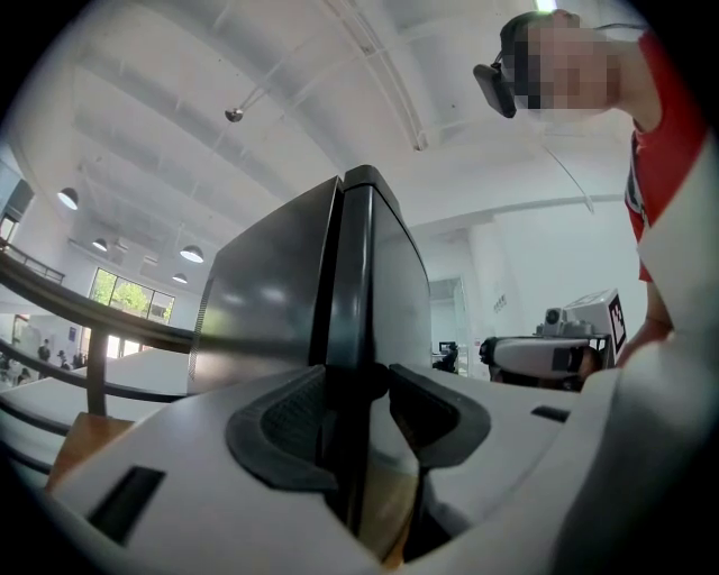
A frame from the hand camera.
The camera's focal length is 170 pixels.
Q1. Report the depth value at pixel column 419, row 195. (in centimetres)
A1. 171.0 centimetres

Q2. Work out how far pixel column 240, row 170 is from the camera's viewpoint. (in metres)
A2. 2.428 metres

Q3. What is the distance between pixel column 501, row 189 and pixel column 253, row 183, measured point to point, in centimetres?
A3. 397.9 centimetres

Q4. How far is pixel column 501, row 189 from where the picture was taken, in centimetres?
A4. 123.4 centimetres

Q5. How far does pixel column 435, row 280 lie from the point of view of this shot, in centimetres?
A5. 339.3 centimetres

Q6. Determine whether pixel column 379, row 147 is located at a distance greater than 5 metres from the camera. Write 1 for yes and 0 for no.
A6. 0

